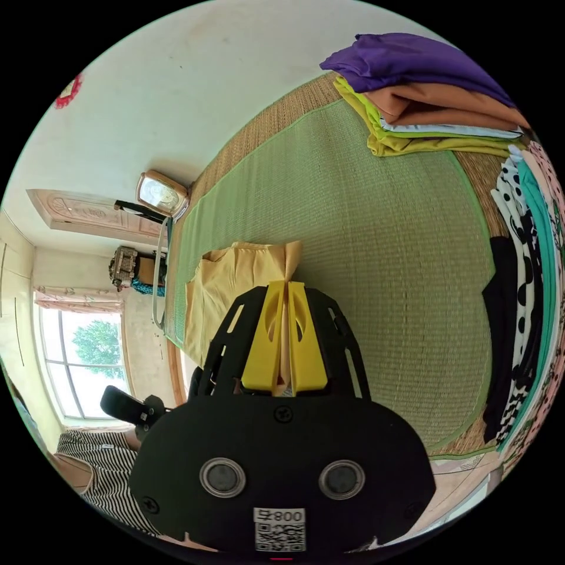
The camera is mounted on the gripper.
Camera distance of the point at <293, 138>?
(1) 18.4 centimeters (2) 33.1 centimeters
2
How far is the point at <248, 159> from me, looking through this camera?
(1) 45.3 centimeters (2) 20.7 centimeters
1
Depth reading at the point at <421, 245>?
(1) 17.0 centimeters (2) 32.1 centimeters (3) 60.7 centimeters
1
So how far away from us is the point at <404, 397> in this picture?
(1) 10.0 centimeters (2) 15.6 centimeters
2
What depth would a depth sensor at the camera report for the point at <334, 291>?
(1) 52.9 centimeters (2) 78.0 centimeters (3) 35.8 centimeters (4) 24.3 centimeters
4
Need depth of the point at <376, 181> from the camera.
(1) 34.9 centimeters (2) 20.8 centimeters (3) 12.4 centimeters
2
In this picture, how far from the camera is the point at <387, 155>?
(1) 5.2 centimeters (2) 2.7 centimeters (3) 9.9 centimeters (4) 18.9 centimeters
4
